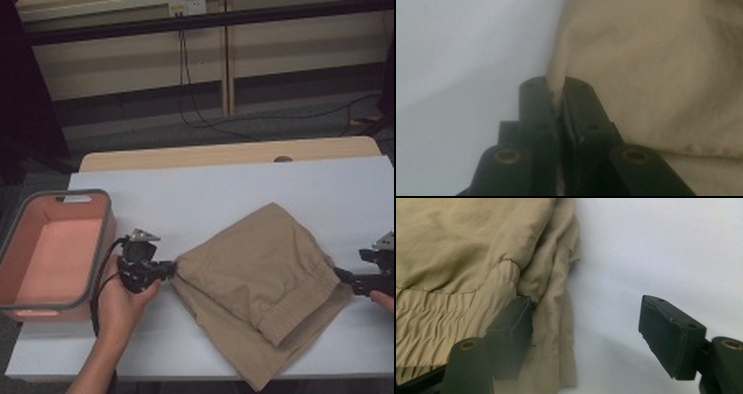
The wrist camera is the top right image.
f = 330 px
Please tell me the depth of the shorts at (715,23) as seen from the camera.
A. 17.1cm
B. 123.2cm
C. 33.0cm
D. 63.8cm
A.

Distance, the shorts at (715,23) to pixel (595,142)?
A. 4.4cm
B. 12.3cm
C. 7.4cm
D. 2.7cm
B.

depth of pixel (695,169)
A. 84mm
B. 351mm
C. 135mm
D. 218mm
C.

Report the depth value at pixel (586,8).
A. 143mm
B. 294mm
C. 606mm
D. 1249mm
A.

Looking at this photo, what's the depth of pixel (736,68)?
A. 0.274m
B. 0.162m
B.

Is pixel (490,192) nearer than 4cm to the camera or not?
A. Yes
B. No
B.

